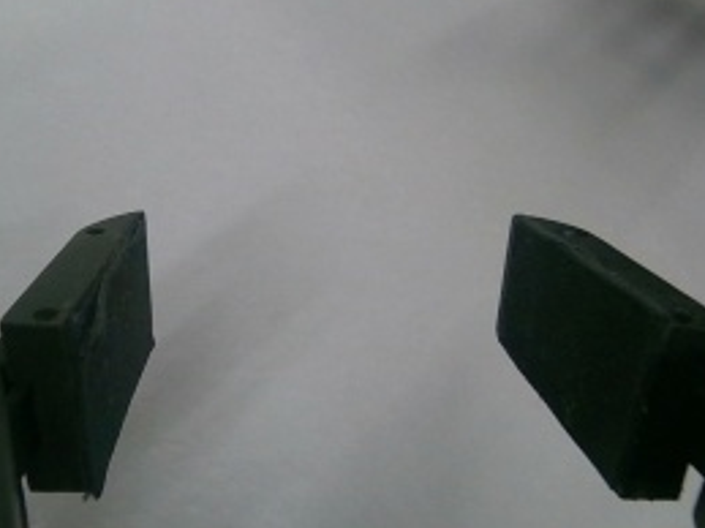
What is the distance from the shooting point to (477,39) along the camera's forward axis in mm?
240

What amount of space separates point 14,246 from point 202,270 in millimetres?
46

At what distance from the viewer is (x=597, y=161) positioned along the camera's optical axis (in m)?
0.238

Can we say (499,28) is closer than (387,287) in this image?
No

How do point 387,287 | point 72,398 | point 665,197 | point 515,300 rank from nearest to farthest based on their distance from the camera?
point 72,398
point 515,300
point 387,287
point 665,197

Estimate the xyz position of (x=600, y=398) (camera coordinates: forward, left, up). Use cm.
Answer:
(8.8, -3.4, -1.9)

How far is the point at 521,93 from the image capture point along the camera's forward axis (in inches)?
9.31

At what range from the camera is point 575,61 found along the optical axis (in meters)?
0.262

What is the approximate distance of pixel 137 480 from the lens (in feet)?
0.403

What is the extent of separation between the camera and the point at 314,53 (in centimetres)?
19.8

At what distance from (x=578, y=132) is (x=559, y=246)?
161mm

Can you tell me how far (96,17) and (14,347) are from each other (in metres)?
0.136

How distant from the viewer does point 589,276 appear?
90 mm

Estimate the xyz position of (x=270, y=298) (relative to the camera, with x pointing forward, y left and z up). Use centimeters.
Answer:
(15.4, 2.2, -0.9)

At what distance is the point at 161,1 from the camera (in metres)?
0.179

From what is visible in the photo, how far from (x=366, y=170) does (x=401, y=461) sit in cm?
8.6

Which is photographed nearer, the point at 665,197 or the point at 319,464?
the point at 319,464

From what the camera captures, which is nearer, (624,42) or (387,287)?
(387,287)

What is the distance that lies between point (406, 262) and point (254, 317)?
2.03 inches

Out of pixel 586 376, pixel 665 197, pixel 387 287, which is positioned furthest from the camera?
pixel 665 197

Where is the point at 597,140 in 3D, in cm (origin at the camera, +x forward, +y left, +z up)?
(24.4, -9.4, 4.9)

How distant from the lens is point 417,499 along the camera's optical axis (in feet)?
0.491
